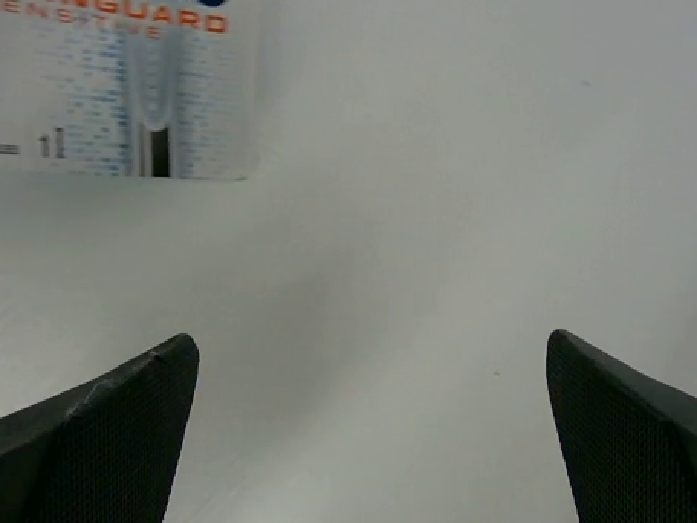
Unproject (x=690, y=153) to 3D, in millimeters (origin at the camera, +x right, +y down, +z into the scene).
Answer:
(279, -88, 477)

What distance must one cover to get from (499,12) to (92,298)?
26.5 cm

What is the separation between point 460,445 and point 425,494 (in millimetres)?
37

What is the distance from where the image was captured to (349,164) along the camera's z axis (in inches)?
11.77

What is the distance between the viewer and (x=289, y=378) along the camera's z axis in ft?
0.969

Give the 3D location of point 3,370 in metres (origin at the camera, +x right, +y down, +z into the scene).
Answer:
(-0.129, 0.041, 0.227)

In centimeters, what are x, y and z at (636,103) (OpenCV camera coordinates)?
(20.9, -11.5, 42.6)

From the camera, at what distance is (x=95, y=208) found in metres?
0.237

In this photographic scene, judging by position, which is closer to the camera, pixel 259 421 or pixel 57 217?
pixel 57 217

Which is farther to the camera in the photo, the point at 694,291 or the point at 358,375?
the point at 694,291

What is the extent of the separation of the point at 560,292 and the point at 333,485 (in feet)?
0.658

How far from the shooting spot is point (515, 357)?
1.268 feet

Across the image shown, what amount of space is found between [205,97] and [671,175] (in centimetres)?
38.8

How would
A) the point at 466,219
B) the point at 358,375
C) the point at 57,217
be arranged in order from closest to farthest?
the point at 57,217
the point at 358,375
the point at 466,219

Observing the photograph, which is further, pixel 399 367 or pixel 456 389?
pixel 456 389

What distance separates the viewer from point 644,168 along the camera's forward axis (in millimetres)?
441

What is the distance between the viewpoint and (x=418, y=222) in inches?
12.90

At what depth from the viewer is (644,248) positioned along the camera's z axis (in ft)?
1.492

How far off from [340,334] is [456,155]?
0.120 metres

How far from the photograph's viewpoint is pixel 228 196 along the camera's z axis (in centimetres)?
26.7

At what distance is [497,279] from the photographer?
36.8cm

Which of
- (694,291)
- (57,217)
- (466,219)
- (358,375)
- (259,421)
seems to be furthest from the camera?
(694,291)
